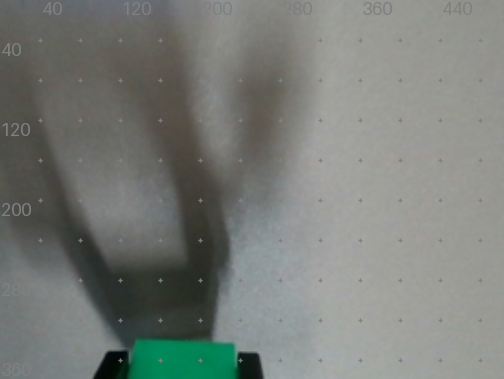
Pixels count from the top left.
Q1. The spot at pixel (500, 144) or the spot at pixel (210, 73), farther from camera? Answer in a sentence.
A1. For the spot at pixel (500, 144) versus the spot at pixel (210, 73), the deeper object is the spot at pixel (500, 144).

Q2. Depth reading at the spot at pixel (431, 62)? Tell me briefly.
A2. The spot at pixel (431, 62) sits 137 mm from the camera.

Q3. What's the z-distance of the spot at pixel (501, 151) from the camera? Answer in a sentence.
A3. The spot at pixel (501, 151) lies at roughly 156 mm from the camera.

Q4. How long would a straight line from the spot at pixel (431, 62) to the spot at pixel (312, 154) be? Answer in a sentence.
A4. The distance separating the spot at pixel (431, 62) and the spot at pixel (312, 154) is roughly 40 mm.

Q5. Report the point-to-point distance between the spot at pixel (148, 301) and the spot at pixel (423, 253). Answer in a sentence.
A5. The estimated distance from the spot at pixel (423, 253) to the spot at pixel (148, 301) is 99 mm.

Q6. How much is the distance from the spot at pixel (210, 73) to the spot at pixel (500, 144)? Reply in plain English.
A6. Straight-line distance, the spot at pixel (210, 73) to the spot at pixel (500, 144): 92 mm.

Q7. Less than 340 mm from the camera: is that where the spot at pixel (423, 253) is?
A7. Yes

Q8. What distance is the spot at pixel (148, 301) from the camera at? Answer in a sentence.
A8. The camera sees the spot at pixel (148, 301) at a depth of 167 mm.

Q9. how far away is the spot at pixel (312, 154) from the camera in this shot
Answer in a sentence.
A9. The image puts the spot at pixel (312, 154) at a depth of 145 mm.

